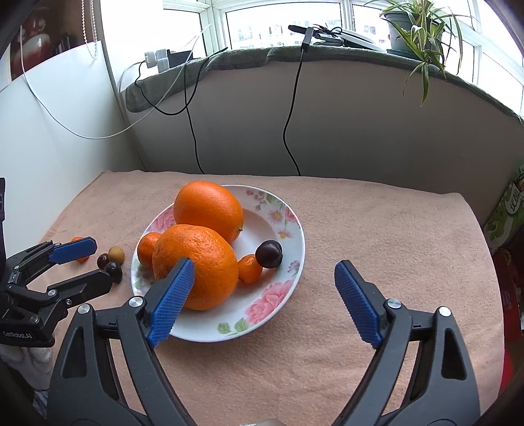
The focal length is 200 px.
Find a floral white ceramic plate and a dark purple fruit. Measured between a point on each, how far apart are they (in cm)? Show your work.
Floral white ceramic plate: at (268, 218), depth ≈ 21.6 cm
Dark purple fruit: at (268, 255), depth ≈ 16.5 cm
Offset across the image ≈ 2.8 cm
Depth offset = 21.6 − 16.5 = 5.1 cm
Distance = √(offset across the image² + depth offset²) = √(2.8² + 5.1²) = 5.8 cm
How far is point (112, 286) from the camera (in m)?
0.188
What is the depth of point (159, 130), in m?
0.464
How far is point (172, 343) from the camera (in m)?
0.139
